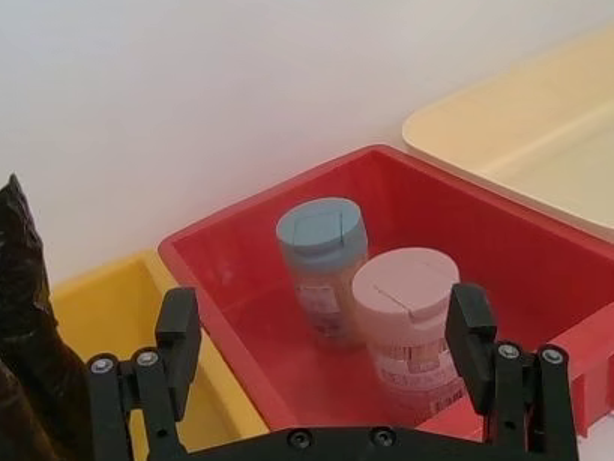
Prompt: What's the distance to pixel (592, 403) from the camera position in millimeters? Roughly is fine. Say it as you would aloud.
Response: Two hundred eighty millimetres.

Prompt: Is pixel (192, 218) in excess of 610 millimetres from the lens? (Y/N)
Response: N.

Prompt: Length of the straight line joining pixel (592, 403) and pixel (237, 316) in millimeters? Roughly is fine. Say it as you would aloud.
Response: Two hundred fifty-one millimetres.

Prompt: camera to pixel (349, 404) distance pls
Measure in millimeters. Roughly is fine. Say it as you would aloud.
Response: Three hundred forty-four millimetres.

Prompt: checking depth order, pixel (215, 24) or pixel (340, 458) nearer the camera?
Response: Pixel (340, 458).

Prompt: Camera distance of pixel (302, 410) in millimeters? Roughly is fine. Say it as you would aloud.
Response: Three hundred forty-nine millimetres.

